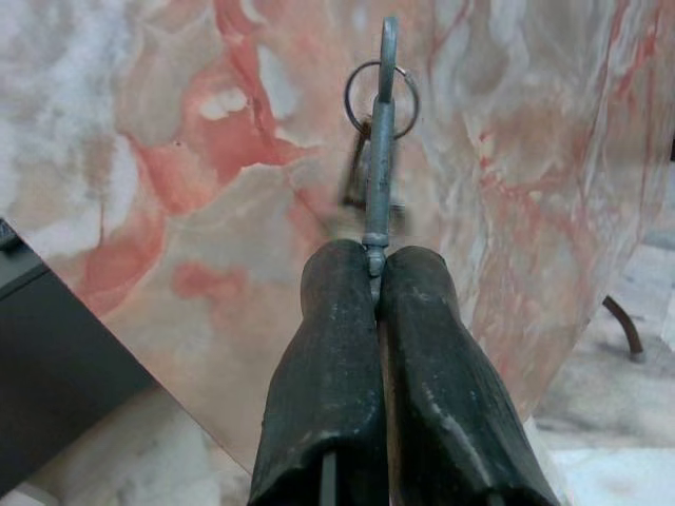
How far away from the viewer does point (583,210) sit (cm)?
Around 52.1 centimetres
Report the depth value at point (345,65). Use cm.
Around 23.3 centimetres
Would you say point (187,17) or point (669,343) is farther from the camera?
Point (669,343)
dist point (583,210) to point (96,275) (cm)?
Around 53.4 centimetres
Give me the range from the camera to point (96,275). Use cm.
Around 18.1 centimetres
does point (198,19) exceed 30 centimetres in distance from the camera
No
